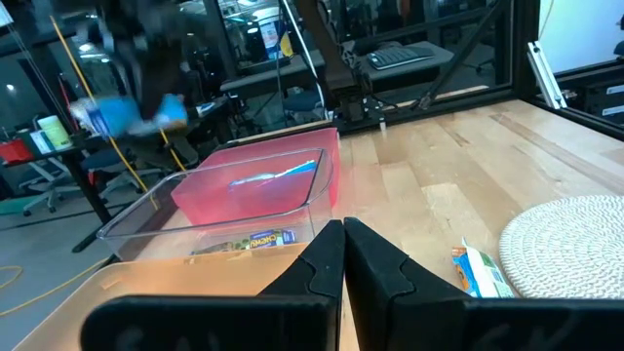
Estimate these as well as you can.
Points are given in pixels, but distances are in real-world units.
Distance, the point at column 430, row 92 to the point at column 396, row 59?

421mm

distance from camera to the point at column 494, row 208?

380mm

Estimate the depth separation of the point at column 2, row 264 relative to the point at column 23, row 293.

387mm

Which one is closer up, the point at column 396, row 59 or the point at column 430, row 92?

The point at column 430, row 92

What's the camera's distance to the point at column 453, row 73?

721mm

What's the range from the camera to the point at column 361, row 85?

693mm

